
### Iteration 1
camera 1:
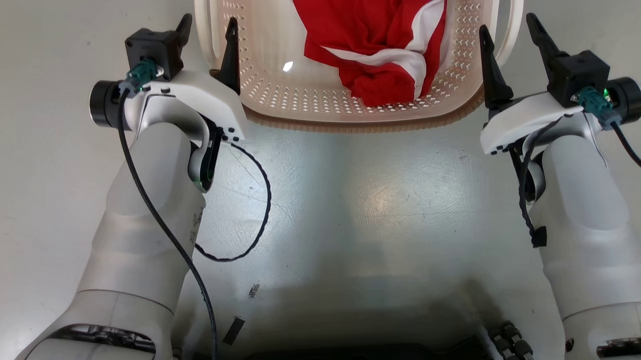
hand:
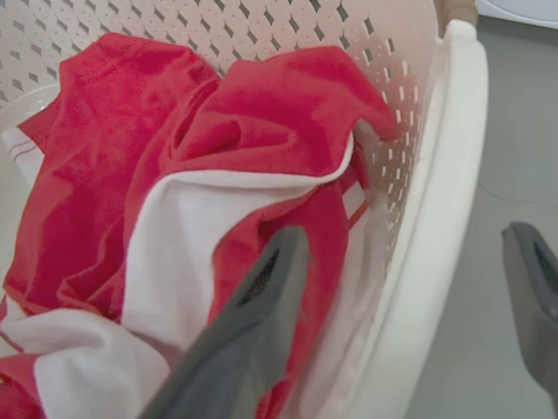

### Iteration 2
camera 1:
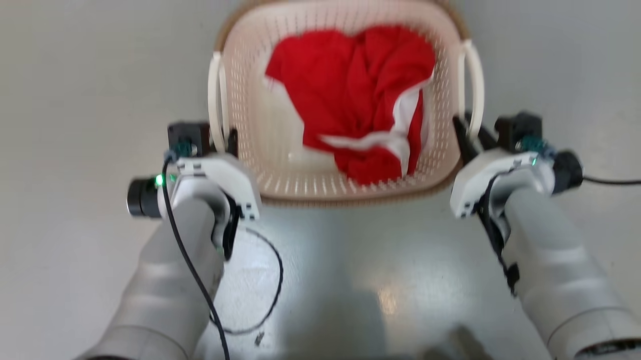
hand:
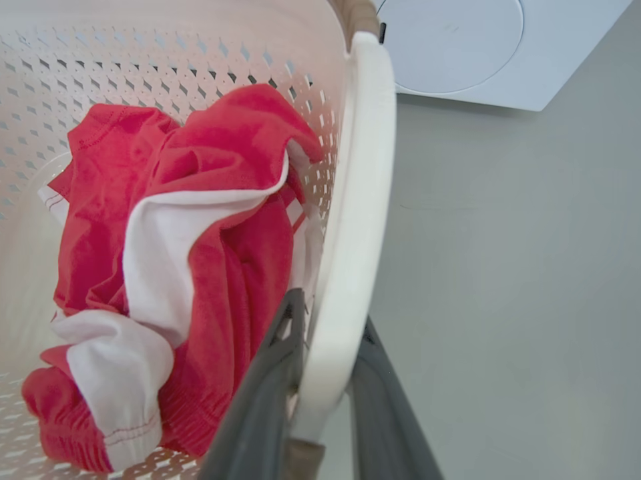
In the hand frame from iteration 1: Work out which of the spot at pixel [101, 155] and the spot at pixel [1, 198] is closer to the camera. The spot at pixel [101, 155], by the look of it.
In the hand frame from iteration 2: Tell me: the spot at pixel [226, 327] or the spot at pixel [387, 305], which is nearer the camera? That's the spot at pixel [226, 327].
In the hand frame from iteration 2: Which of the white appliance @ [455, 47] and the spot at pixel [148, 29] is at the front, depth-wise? Going with the spot at pixel [148, 29].
